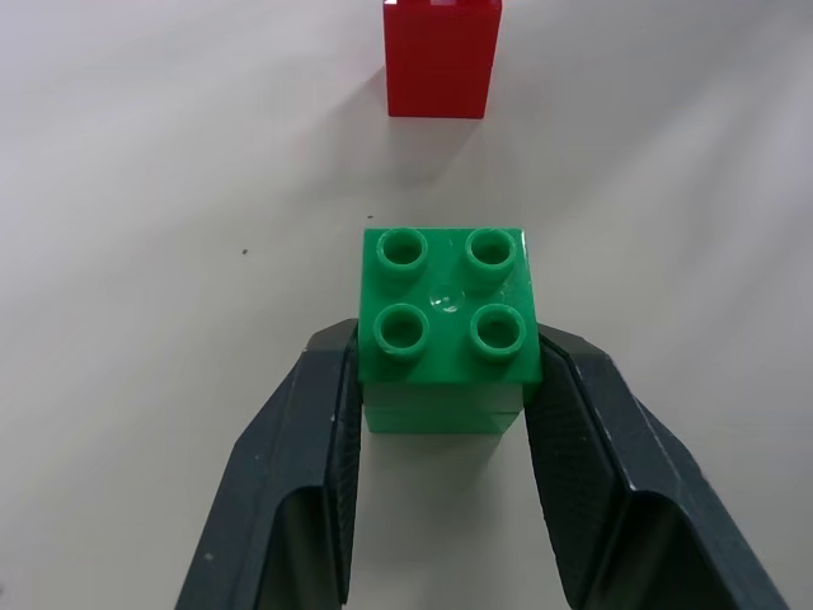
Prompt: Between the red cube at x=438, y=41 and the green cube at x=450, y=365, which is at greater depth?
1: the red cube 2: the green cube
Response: 1: the red cube

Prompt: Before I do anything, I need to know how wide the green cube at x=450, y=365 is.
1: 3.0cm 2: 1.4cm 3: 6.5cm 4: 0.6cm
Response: 1: 3.0cm

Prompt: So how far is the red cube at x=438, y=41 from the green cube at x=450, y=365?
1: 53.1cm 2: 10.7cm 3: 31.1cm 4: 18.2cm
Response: 2: 10.7cm

